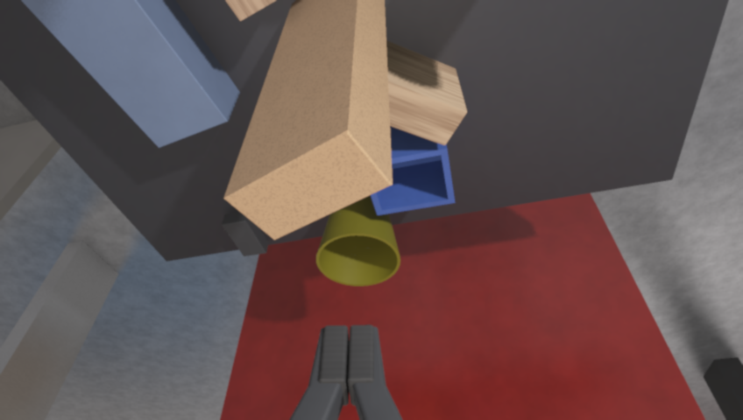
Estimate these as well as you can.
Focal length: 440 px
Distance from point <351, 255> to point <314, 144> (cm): 34.1 centimetres
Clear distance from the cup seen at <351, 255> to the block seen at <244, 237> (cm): 9.6 centimetres
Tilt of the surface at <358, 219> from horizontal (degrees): 81 deg
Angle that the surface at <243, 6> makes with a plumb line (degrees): 90 deg
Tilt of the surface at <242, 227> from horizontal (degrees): 2 deg
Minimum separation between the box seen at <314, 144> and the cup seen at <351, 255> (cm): 16.0 centimetres
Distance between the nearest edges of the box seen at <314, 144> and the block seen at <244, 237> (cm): 23.1 centimetres
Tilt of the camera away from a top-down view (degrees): 45 deg
